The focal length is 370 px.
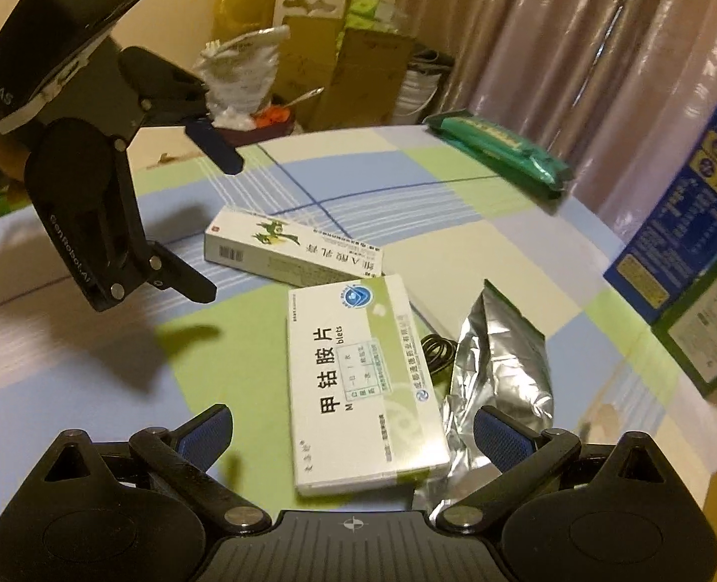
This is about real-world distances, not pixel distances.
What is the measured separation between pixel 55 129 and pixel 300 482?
19.3 cm

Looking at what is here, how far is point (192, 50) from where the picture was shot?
1210mm

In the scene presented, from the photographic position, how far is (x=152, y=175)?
0.308 meters

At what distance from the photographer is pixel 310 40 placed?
92.7 centimetres

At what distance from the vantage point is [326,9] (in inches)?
44.72

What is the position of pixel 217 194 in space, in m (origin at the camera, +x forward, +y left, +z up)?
(0.310, 0.124, 0.087)

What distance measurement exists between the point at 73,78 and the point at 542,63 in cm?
151.0

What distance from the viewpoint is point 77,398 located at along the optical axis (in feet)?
0.515

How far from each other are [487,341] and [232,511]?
194 millimetres

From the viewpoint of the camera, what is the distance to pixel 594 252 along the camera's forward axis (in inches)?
17.02

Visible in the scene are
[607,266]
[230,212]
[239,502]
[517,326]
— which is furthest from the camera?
[607,266]

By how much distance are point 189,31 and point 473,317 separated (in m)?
1.588

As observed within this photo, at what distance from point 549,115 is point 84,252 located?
4.871 feet

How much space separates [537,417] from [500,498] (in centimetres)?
14.3

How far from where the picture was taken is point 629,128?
967 mm

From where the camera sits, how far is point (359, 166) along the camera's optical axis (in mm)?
400

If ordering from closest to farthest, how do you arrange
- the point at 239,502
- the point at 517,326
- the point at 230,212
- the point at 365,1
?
the point at 239,502, the point at 517,326, the point at 230,212, the point at 365,1

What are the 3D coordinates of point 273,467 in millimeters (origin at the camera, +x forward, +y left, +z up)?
(169, 43, -88)

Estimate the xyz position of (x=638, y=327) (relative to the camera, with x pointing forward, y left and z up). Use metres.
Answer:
(0.350, -0.329, -0.036)

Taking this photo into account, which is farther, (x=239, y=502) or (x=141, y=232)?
(x=141, y=232)

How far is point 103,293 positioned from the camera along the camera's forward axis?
13.3 cm

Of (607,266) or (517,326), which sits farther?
(607,266)

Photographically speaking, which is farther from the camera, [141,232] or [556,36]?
[556,36]
